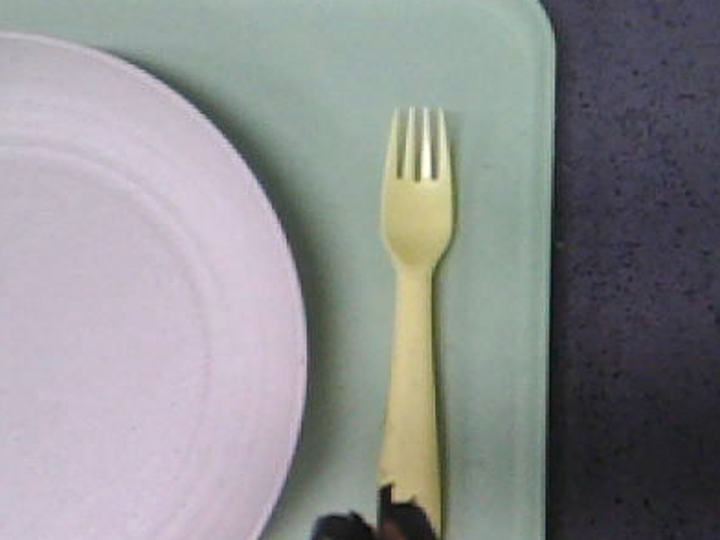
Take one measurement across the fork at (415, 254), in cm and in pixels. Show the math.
Real span ≈ 13.8 cm
Opposite edges: (414, 500), (417, 109)
Span in pixels = sqrt((417 - 414)^2 + (500 - 109)^2) = 391 px
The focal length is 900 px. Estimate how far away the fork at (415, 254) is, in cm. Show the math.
Distance = focal length * real span / span in pixels = 900 * 13.8 / 391 = 31.8 cm
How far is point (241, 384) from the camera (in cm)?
31.2
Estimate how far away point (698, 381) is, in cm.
30.4
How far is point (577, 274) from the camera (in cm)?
31.3
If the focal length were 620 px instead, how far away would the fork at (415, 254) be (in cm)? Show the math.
Distance = focal length * real span / span in pixels = 620 * 13.8 / 391 = 21.9 cm
